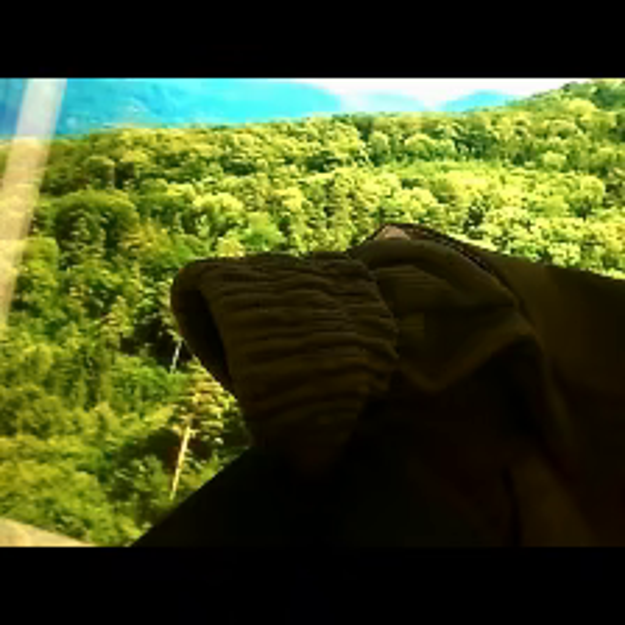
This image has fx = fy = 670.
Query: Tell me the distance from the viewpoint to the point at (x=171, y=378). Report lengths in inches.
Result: Approximately 14.9 in.
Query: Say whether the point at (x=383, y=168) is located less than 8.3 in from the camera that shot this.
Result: no
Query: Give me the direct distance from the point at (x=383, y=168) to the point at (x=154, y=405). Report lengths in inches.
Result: I'd say 7.2 in.
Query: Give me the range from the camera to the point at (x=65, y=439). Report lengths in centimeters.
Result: 39.5 cm.
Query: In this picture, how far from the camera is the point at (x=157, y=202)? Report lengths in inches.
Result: Looks like 15.4 in.
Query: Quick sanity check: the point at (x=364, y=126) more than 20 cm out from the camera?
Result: yes
